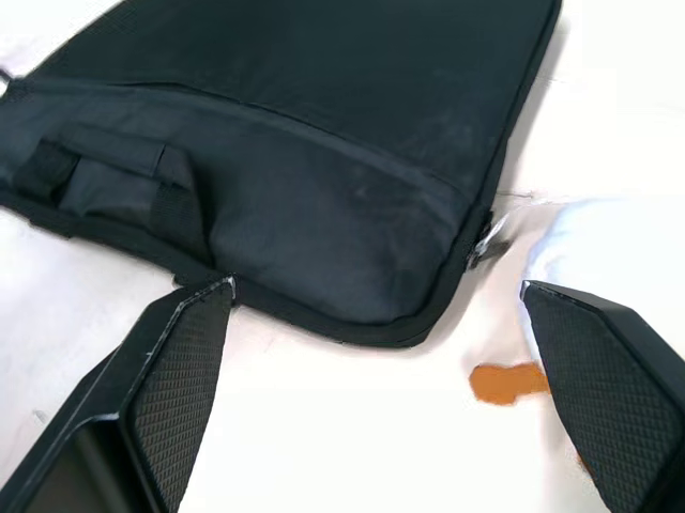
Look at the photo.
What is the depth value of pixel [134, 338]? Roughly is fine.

7 cm, roughly.

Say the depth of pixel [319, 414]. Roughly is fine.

It's about 19 cm away.

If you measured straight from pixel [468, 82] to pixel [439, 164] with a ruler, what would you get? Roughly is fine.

Looks like 6 cm.

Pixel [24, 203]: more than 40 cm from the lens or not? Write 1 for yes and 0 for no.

0

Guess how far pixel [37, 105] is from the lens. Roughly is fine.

Looks like 29 cm.

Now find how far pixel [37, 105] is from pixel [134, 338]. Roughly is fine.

Just about 31 cm.

